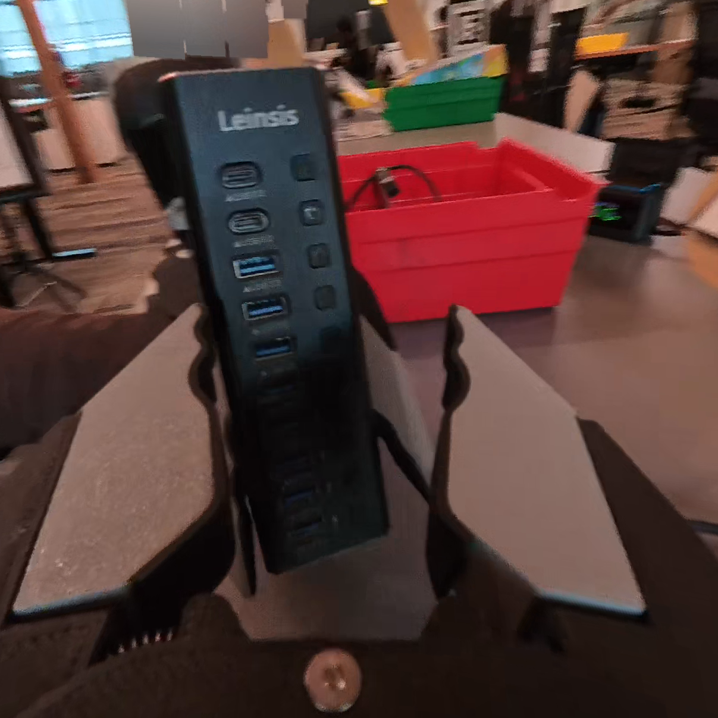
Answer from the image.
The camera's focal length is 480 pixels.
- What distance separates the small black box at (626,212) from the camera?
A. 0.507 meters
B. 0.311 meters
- A
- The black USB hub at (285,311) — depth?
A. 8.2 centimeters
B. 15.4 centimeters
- B
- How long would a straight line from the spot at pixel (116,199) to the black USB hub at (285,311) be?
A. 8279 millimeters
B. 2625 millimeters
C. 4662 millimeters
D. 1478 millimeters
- C
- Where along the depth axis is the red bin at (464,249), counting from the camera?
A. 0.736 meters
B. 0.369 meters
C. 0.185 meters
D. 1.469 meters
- B
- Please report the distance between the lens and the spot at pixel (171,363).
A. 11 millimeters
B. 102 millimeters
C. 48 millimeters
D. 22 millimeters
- B
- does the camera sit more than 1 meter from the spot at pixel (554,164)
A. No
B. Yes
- A
